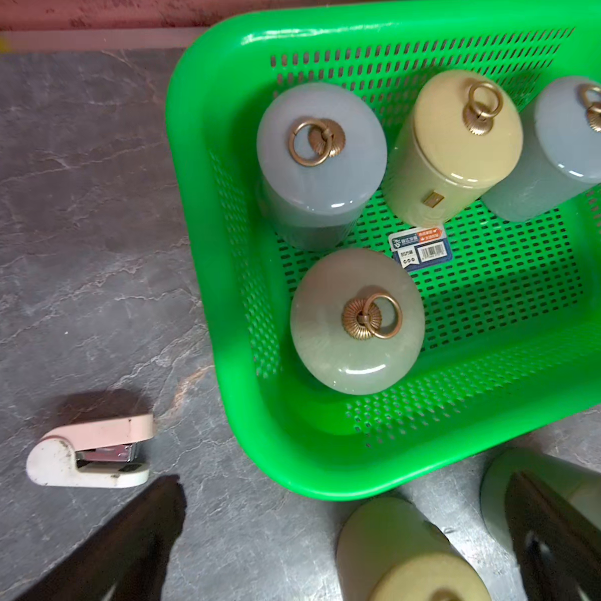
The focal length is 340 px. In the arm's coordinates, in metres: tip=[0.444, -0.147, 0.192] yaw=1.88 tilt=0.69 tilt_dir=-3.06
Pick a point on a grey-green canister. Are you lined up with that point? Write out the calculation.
Grey-green canister: pixel (357, 323)
Where the gripper would land if lowered straight down: (310, 426)
Gap right in the picture ≈ 0.021 m
Gap up in the picture ≈ 0.054 m
Picture right, in the arm's axes = (cos(yaw), sin(yaw)) = (cos(1.88), sin(1.88)) = (-0.304, 0.953)
Picture up, in the arm's axes = (-sin(yaw), cos(yaw)) = (-0.953, -0.304)
Move = gap right * picture right + gap up * picture up = 0.021 * (-0.304, 0.953) + 0.054 * (-0.953, -0.304) = (-0.058, 0.004) m
New position = tip + move = (0.444, -0.147) + (-0.058, 0.004) = (0.386, -0.143) m
Distance to move = sqrt((-0.058)^2 + 0.004^2) = 0.058 m
Lined up (within 0.02 m)? 0.058 >= 0.02, so no
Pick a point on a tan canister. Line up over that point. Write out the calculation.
Tan canister: pixel (466, 130)
Where the gripper would land if lowered straight down: (310, 426)
Gap right in the picture ≈ 0.093 m
Gap up in the picture ≈ 0.172 m
Picture right, in the arm's axes = (cos(yaw), sin(yaw)) = (cos(1.88), sin(1.88)) = (-0.304, 0.953)
Picture up, in the arm's axes = (-sin(yaw), cos(yaw)) = (-0.953, -0.304)
Move = gap right * picture right + gap up * picture up = 0.093 * (-0.304, 0.953) + 0.172 * (-0.953, -0.304) = (-0.192, 0.036) m
New position = tip + move = (0.444, -0.147) + (-0.192, 0.036) = (0.252, -0.111) m
Distance to move = sqrt((-0.192)^2 + 0.036^2) = 0.195 m
Lined up to begin with (within 0.02 m)? 0.195 >= 0.02, so no
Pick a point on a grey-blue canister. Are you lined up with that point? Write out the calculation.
Grey-blue canister: pixel (320, 151)
Where the gripper would land if lowered straight down: (310, 426)
Gap right in the picture ≈ 0.000 m
Gap up in the picture ≈ 0.147 m
Picture right, in the arm's axes = (cos(yaw), sin(yaw)) = (cos(1.88), sin(1.88)) = (-0.304, 0.953)
Picture up, in the arm's axes = (-sin(yaw), cos(yaw)) = (-0.953, -0.304)
Move = gap right * picture right + gap up * picture up = 0.000 * (-0.304, 0.953) + 0.147 * (-0.953, -0.304) = (-0.140, -0.045) m
New position = tip + move = (0.444, -0.147) + (-0.140, -0.045) = (0.304, -0.192) m
Distance to move = sqrt((-0.140)^2 + (-0.045)^2) = 0.147 m
Lined up (within 0.02 m)? 0.147 >= 0.02, so no
